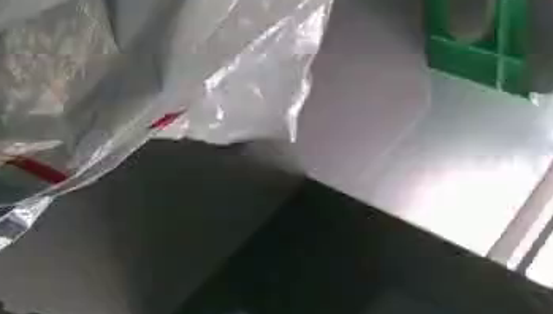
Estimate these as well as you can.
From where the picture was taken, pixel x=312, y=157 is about 41.5 cm away.
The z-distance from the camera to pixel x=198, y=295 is 37.3 cm.
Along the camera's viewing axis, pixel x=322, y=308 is 34.9 cm out.
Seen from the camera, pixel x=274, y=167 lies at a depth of 38.7 cm.
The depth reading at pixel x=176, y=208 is 33.8 cm.
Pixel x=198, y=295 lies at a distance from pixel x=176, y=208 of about 6.1 cm.
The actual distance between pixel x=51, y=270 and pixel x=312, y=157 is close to 17.5 cm.
